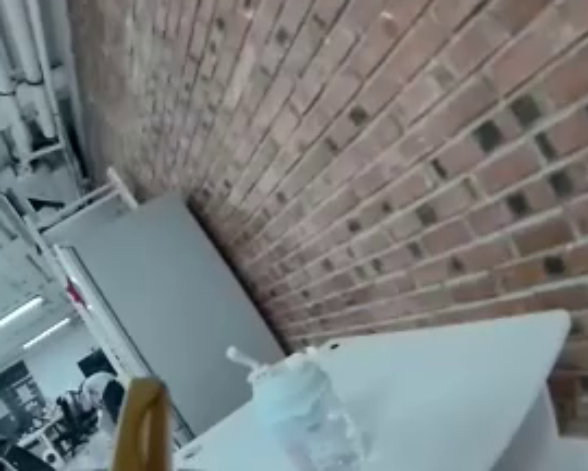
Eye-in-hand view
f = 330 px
What's the z-distance of the bottle at (310, 417) from the camera?

35.1 centimetres

More than 230 centimetres between the camera and pixel (162, 14)?

no

For this image, determine the depth of pixel (430, 160).

68.3 centimetres

How far is pixel (288, 397) from where the picture was taken?

35.6 centimetres

pixel (282, 90) vs pixel (247, 201), which is further away

pixel (247, 201)

